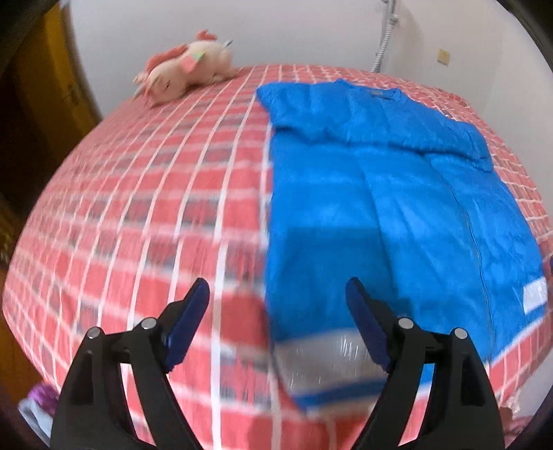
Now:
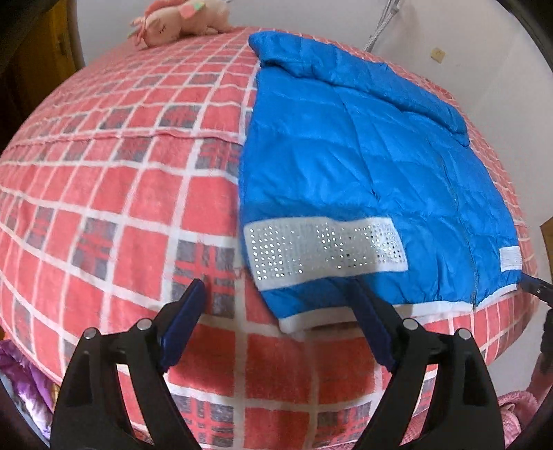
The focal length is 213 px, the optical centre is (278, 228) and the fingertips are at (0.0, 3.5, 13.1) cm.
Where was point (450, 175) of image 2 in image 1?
[474, 231]
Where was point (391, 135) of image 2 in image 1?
[412, 205]
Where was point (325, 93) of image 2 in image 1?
[343, 162]
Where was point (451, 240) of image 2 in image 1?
[468, 318]
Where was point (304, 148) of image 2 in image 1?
[326, 248]
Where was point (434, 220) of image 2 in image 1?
[453, 301]
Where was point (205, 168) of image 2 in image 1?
[234, 278]
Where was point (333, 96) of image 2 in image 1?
[351, 165]
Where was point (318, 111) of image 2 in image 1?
[337, 193]
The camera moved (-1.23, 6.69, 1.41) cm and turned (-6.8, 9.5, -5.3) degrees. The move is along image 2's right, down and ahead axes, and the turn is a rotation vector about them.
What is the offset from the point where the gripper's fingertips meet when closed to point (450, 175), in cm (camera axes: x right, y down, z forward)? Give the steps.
Match in image 1: (474, 231)
Lens distortion: too large to triangulate
Depth ≈ 19.6 cm
Right of the camera ≈ 21.6 cm
Down from the camera ≈ -6.6 cm
From the fingertips = (right, down, depth) − fingertips = (21.6, -6.6, 19.6) − (0.0, 3.5, 13.1) = (21.6, -10.1, 6.5) cm
Between the fingers? no
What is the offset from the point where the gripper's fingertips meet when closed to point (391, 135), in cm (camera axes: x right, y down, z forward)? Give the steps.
Match in image 1: (412, 205)
Lens distortion: too large to triangulate
Depth ≈ 19.5 cm
Right of the camera ≈ 12.4 cm
Down from the camera ≈ -10.2 cm
From the fingertips = (right, down, depth) − fingertips = (12.4, -10.2, 19.5) − (0.0, 3.5, 13.1) = (12.4, -13.7, 6.4) cm
Between the fingers? no
